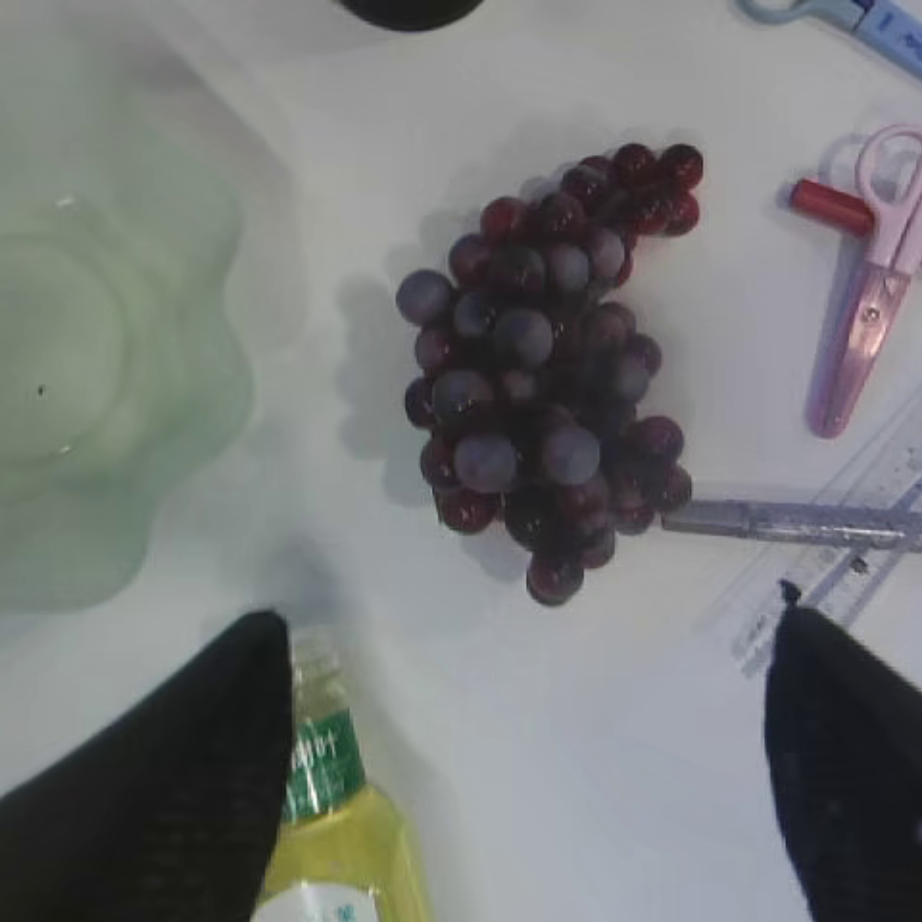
At what distance from the camera does the bottle seen at (346, 865) appear, in meters? A rough figure will do. Leave out the unit.
0.31
Looking at this frame, should the TCP go left to align with the bottle seen at (346, 865)? (Y/N)
Y
